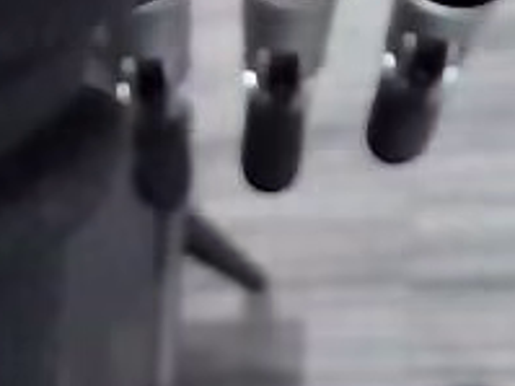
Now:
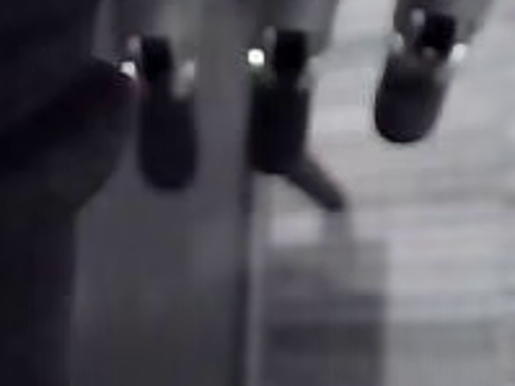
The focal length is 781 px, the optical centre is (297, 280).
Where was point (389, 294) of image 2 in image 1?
[305, 370]
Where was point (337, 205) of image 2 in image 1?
[257, 285]
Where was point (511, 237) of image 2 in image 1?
[416, 320]
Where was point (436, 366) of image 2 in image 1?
out of view
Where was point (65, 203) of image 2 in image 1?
on the gripper
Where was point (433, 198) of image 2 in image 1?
[346, 281]
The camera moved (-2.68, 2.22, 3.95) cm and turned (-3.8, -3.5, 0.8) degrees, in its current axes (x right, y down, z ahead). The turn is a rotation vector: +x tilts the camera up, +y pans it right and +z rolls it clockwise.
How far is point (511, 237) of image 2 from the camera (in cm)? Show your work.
Match in image 1: (416, 320)
Lens distortion: small
With the camera's turn undone = (416, 320) rotated by (3.8, 3.5, -0.8) degrees = (465, 266)
Parallax in x = 465 - 511 = -46 px
Pixels from centre = 465 - 297 = 168 px
Depth = (focal length * move right - pixels from centre * move ahead) / parallax = (781 * (-2.68) - 168 * 3.95) / (-46) = (-2093.08 - 663.6) / (-46) = -2756.68 / (-46) = 59.9 cm
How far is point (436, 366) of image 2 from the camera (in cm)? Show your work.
Match in image 1: out of view, so can't triangulate
Depth ~ 61.9 cm
